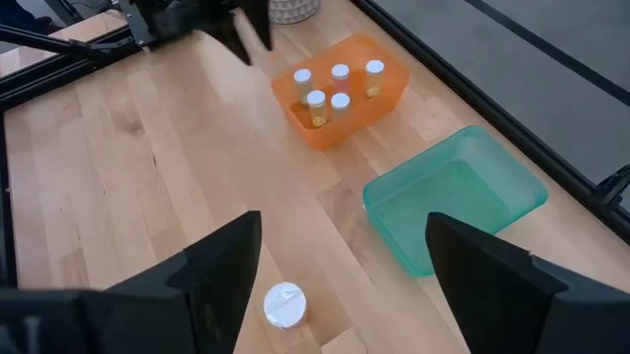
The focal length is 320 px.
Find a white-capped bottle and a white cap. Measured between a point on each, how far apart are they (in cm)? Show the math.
White-capped bottle: at (302, 75), depth ≈ 50.6 cm
White cap: at (285, 299), depth ≈ 34.1 cm
Difference in the image plane ≈ 29.1 cm
Depth difference = 50.6 - 34.1 = 16.5 cm
Straight-line distance = √(difference in the image plane² + depth difference²) = √(29.1² + 16.5²) = 33.5 cm
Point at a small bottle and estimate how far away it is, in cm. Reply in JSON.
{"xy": [375, 67], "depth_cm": 49.6}
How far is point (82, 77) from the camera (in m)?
0.662
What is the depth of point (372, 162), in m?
0.488
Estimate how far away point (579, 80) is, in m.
1.587
